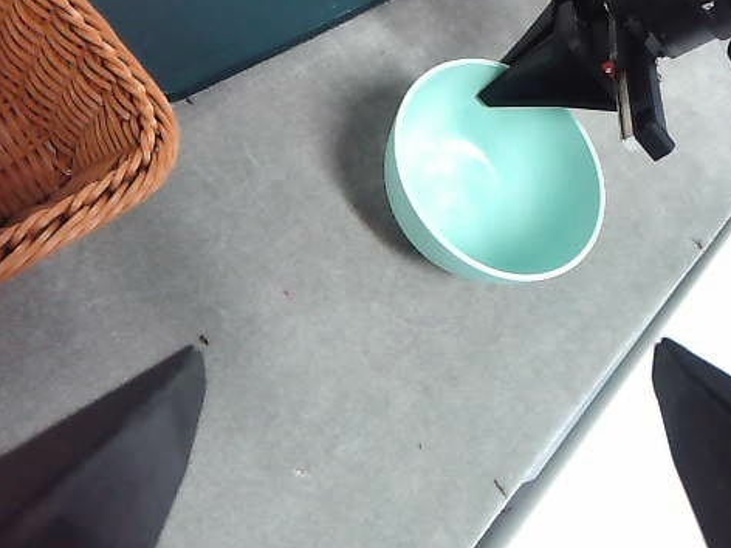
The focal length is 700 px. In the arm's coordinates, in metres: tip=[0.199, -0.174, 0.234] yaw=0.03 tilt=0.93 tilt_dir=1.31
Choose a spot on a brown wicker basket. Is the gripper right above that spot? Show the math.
Brown wicker basket: at (67, 126)
Where the gripper would land: (253, 500)
Error right in the picture ≈ -0.101 m
Error up in the picture ≈ 0.141 m
Picture right, in the arm's axes = (cos(yaw), sin(yaw)) = (cos(0.03), sin(0.03)) = (1.000, 0.030)
Picture up, in the arm's axes = (-sin(yaw), cos(yaw)) = (-0.030, 1.000)
Move = error right × picture right + error up × picture up = -0.101 × (1.000, 0.030) + 0.141 × (-0.030, 1.000) = (-0.105, 0.138) m
New position = tip + move = (0.199, -0.174) + (-0.105, 0.138) = (0.094, -0.036) m
Length of the move = √((-0.105)² + 0.138²) = 0.173 m
Lined up (within 0.02 m)? 0.173 ≥ 0.02, so no
